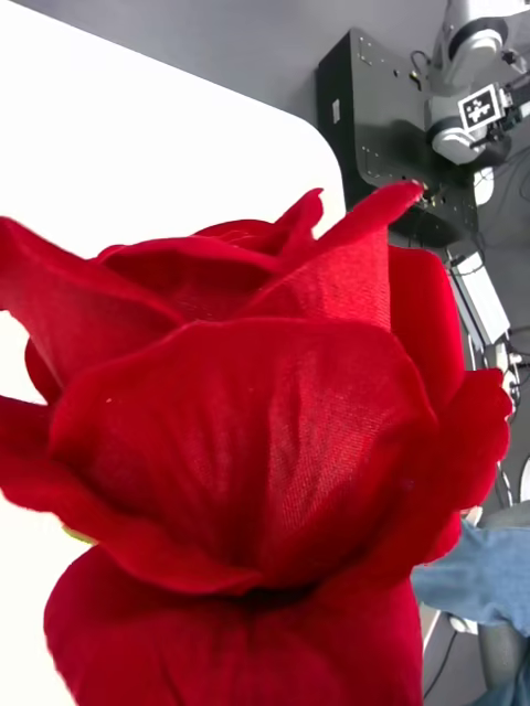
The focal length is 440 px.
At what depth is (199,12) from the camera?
138.4 cm

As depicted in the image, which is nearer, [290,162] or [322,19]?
[290,162]

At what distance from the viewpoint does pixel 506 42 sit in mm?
1145

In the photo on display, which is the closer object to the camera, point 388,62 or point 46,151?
point 46,151

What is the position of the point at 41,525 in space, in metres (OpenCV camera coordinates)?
(-0.116, 0.092, 0.230)

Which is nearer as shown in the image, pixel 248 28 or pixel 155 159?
pixel 155 159

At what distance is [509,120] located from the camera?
109.5cm

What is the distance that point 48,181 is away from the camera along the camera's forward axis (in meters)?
0.266

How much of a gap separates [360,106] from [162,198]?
140.9 centimetres

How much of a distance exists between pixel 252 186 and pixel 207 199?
4.8cm

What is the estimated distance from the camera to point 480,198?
2.001 meters

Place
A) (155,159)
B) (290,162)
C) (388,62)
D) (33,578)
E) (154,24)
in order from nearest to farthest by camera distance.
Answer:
(33,578)
(155,159)
(290,162)
(154,24)
(388,62)

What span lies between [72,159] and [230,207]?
117 millimetres

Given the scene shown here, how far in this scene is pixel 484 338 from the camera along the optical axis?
195.0cm

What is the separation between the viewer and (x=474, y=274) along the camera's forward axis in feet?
6.387

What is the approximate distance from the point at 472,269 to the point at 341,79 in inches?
38.85

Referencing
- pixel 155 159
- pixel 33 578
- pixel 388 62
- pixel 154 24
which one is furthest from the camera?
pixel 388 62

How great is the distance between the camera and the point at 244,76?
1446 mm

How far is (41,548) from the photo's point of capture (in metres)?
0.228

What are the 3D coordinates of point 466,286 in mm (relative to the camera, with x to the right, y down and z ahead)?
(909, -300, 1896)

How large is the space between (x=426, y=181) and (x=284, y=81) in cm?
63.3

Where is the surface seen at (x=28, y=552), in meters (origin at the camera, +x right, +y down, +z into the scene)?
(-0.121, 0.103, 0.224)

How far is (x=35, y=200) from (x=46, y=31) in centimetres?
12.1
